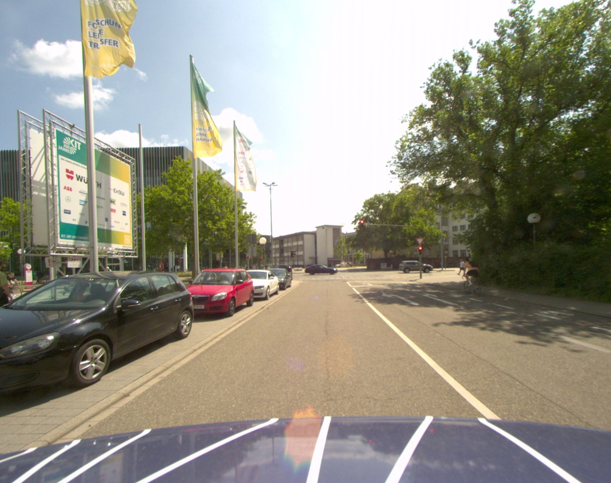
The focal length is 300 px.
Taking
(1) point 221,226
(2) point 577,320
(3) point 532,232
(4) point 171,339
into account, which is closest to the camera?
(4) point 171,339

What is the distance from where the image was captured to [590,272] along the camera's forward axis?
10411 millimetres

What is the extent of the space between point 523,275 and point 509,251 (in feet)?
12.7

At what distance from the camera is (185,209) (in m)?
26.9

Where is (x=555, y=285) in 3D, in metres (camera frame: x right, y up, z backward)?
(10.86, -1.90, -12.10)

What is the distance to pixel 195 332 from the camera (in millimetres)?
7870

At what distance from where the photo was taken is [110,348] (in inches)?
174

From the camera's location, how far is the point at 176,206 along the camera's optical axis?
28009mm

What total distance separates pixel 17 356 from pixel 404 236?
58.3 m

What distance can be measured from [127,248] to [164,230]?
58.5ft

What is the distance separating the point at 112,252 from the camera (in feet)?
36.7

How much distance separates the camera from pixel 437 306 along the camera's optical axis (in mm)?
10673

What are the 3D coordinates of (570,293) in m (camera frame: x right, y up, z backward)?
(10.84, -2.08, -11.32)

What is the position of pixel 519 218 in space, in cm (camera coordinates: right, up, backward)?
(1208, 130, -1622)

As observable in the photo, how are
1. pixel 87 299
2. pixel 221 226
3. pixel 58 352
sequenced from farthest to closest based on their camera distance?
pixel 221 226, pixel 87 299, pixel 58 352

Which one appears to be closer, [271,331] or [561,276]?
[271,331]

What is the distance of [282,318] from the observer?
985 cm

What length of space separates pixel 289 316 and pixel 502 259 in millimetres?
12721

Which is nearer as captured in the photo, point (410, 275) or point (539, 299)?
point (539, 299)

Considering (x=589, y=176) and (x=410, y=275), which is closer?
(x=589, y=176)

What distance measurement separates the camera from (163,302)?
6.36m

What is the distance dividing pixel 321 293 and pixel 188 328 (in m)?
10.9

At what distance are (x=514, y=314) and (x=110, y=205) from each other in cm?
1347
